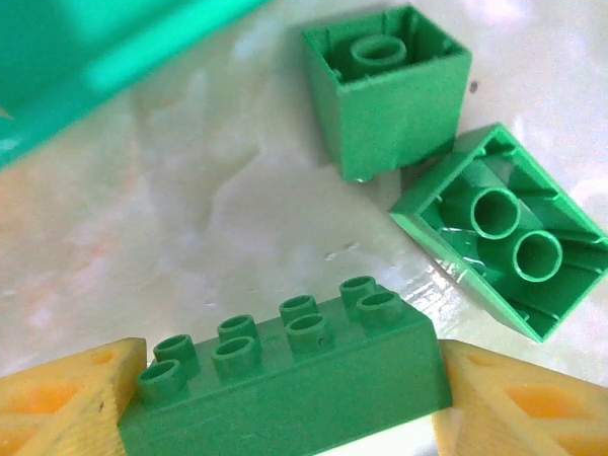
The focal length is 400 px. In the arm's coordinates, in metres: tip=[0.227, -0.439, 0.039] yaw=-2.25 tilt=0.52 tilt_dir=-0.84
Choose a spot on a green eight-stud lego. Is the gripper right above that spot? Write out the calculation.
Green eight-stud lego: pixel (284, 360)
Spot straight below the gripper: (288, 336)
Gap right in the image ≈ -0.003 m
Gap up in the image ≈ 0.003 m
Image right, in the arm's axes = (cos(yaw), sin(yaw)) = (cos(-2.25), sin(-2.25)) = (-0.628, -0.778)
Image up, in the arm's axes = (-sin(yaw), cos(yaw)) = (0.778, -0.628)
Move = gap right · image right + gap up · image up = -0.003 · (-0.628, -0.778) + 0.003 · (0.778, -0.628) = (0.004, 0.000) m
New position = tip + move = (0.227, -0.439) + (0.004, 0.000) = (0.231, -0.439) m
Length of the move = √(0.004² + 0.000²) = 0.004 m
Lined up (within 0.02 m)? 0.004 < 0.02, so yes
